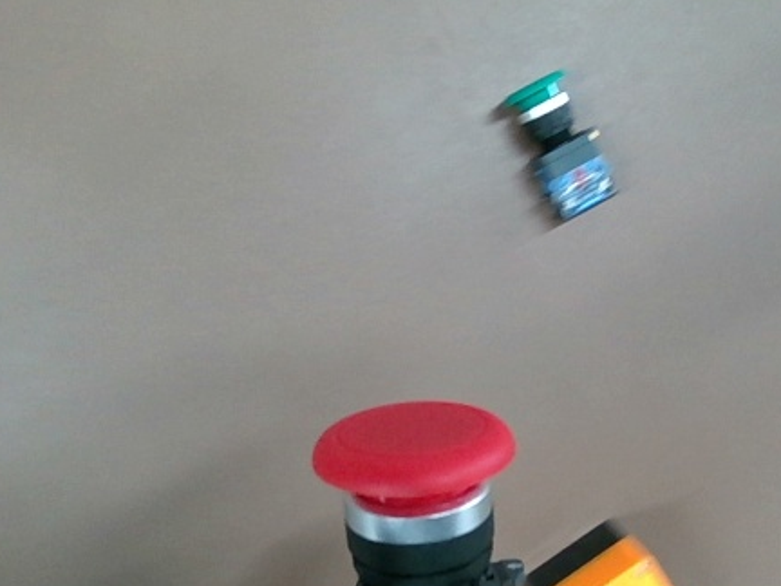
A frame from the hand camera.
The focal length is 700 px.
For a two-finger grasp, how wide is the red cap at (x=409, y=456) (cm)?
About 3.6 centimetres.

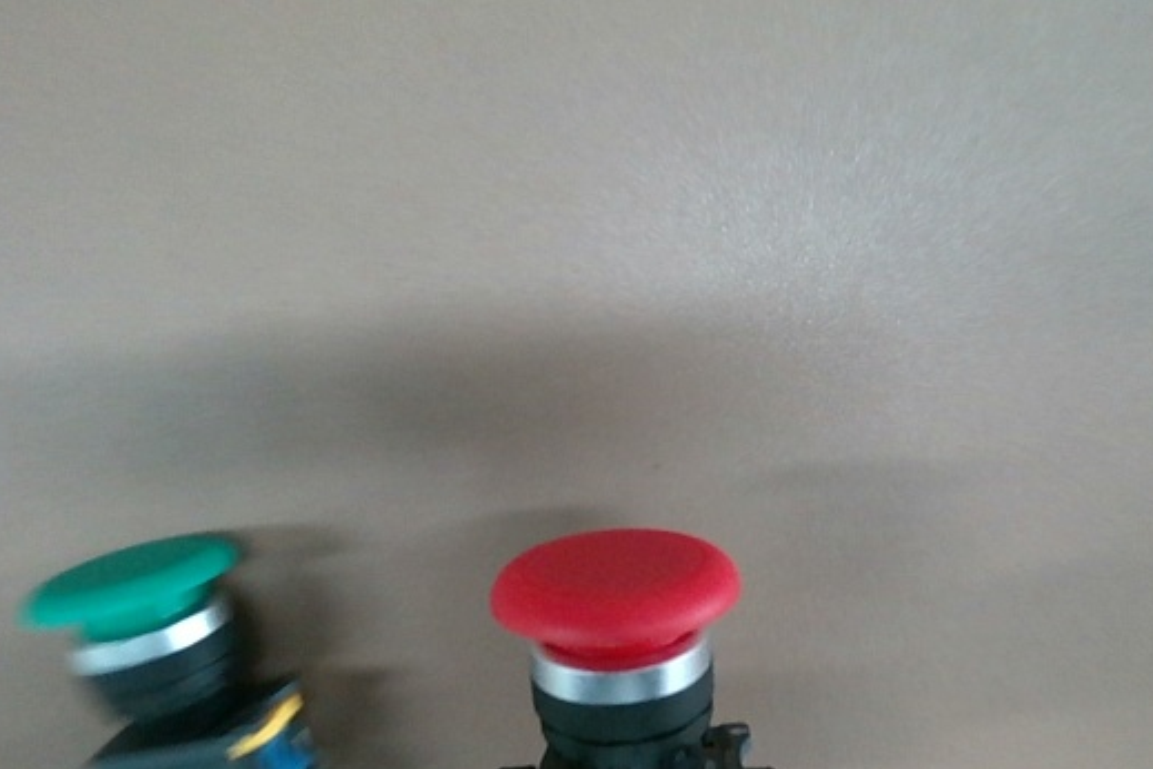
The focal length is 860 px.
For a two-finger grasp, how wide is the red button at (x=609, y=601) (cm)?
About 3.7 centimetres.

